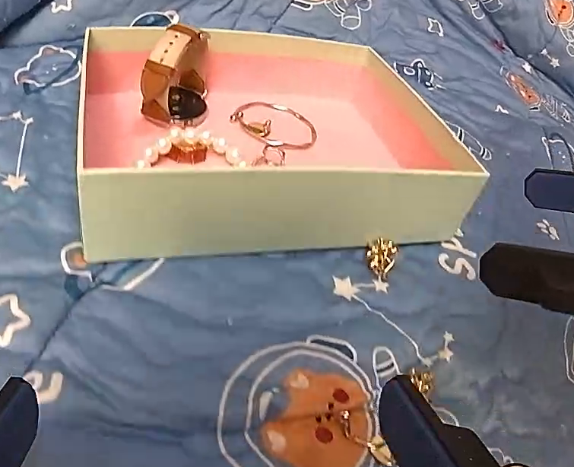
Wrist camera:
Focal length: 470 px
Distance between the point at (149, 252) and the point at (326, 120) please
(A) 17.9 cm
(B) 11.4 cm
A
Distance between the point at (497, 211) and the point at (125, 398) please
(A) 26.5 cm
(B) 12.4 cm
A
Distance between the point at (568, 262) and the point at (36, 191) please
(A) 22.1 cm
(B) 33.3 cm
A
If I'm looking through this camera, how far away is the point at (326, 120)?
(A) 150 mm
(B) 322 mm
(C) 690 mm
B
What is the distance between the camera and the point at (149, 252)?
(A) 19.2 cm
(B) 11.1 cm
A
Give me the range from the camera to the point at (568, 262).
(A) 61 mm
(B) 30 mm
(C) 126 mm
C
